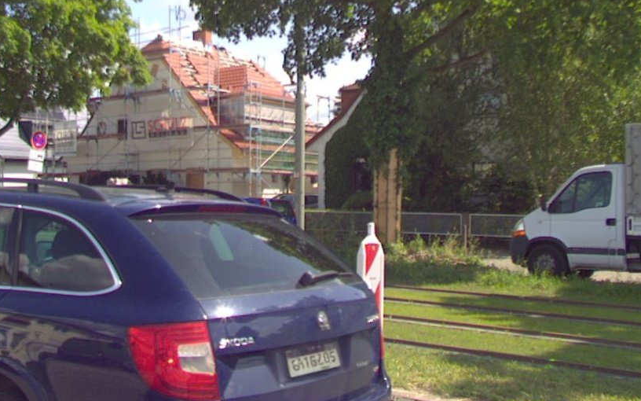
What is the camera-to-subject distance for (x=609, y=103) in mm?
21549

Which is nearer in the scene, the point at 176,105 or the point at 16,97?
the point at 16,97

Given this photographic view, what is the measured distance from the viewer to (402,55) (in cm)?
1711

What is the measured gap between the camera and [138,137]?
1550 inches

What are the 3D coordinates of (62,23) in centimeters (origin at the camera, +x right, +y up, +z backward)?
(-822, 547, -2393)

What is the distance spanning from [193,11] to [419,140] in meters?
6.43

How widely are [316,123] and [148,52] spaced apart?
9762 mm

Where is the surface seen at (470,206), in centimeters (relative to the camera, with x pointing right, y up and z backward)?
(493, -16, -2733)

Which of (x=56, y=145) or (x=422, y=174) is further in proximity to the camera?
(x=56, y=145)

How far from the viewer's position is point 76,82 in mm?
31787

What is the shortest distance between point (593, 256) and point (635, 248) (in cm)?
68

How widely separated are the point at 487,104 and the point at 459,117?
167 centimetres

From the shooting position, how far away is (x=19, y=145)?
5013 centimetres

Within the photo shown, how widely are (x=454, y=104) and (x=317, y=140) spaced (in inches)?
453

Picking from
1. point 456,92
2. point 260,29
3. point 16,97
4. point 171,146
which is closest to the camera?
point 260,29

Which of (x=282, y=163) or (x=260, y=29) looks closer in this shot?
(x=260, y=29)

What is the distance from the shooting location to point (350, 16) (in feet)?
62.0

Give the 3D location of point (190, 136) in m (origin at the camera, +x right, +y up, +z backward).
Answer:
(-6.36, 3.01, -37.48)

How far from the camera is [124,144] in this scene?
40.1 metres

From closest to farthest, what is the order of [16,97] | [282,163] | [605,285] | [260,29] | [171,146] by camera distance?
[605,285] → [260,29] → [16,97] → [171,146] → [282,163]

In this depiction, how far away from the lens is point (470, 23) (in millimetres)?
20011

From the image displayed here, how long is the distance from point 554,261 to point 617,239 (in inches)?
44.8

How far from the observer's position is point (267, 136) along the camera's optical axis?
131 feet
